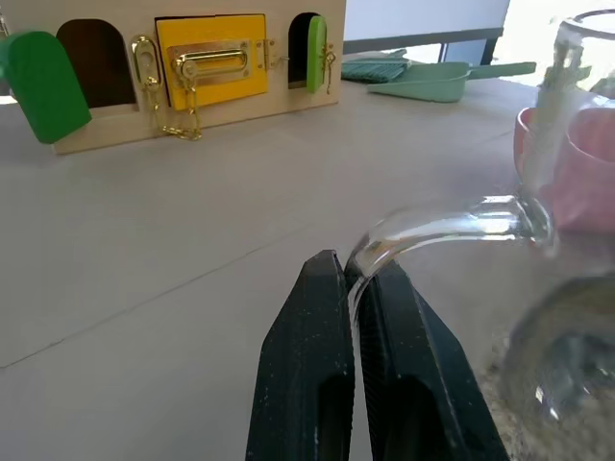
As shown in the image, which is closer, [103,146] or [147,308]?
[147,308]

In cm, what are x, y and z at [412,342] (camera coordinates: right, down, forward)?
(1.7, 1.8, 6.3)

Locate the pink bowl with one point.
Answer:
(577, 167)

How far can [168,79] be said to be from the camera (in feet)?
1.056

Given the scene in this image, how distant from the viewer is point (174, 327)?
6.65 inches

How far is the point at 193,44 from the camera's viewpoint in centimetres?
32.1

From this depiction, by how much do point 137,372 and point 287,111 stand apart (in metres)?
0.337

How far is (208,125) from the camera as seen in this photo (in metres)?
0.370

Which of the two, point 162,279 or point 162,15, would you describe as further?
point 162,15

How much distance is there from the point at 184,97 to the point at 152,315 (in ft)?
0.749

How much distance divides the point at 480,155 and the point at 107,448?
1.128ft

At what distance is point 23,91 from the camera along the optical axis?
0.250 metres

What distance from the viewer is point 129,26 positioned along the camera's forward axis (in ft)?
0.960

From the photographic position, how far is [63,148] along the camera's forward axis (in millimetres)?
309

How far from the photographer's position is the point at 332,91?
1.462 feet

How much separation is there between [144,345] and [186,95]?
0.807ft

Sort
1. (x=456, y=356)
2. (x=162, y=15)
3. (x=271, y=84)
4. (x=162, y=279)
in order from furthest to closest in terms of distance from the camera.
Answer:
(x=271, y=84) > (x=162, y=15) > (x=162, y=279) > (x=456, y=356)

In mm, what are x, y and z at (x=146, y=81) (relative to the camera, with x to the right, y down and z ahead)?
(-136, -128, 317)
